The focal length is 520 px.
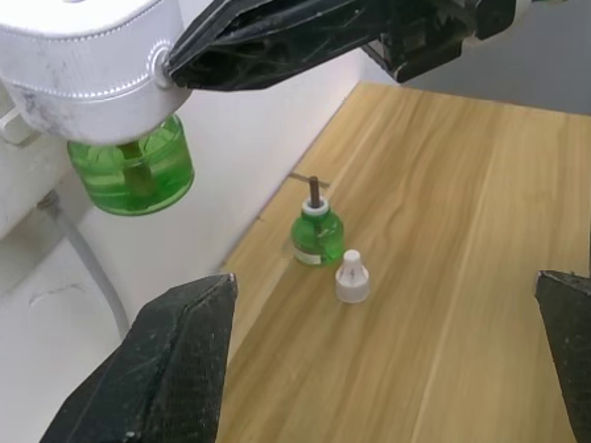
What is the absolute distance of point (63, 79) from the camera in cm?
16.7

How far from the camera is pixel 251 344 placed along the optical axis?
0.39m

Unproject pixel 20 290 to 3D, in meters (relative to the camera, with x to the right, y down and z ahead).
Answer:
(-0.133, 0.034, 0.266)

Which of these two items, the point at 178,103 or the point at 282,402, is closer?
the point at 178,103

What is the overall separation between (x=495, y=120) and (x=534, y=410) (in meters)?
0.39

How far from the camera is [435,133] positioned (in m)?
0.59

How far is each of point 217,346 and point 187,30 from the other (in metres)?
0.12

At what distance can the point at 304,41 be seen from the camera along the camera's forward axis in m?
0.17

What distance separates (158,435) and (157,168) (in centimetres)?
15.5

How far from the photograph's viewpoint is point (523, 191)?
0.50 m

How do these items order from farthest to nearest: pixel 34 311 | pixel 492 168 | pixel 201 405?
pixel 492 168 → pixel 34 311 → pixel 201 405

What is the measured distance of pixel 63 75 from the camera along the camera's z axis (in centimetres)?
16.6

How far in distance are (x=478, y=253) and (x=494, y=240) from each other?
2.4 centimetres

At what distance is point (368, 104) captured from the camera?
65.3cm

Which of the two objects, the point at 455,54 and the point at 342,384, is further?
the point at 342,384

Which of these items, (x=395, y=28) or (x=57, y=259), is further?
(x=57, y=259)

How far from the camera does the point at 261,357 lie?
37.7 cm

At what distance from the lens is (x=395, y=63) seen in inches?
7.42

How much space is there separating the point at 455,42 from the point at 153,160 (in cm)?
12.0

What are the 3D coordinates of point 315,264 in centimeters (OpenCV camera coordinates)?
(1.7, 3.6, 44.2)

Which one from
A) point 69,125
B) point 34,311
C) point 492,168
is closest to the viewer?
point 69,125

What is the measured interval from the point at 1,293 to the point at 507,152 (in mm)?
485

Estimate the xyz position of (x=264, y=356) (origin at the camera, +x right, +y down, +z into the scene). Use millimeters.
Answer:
(-22, 97, 378)
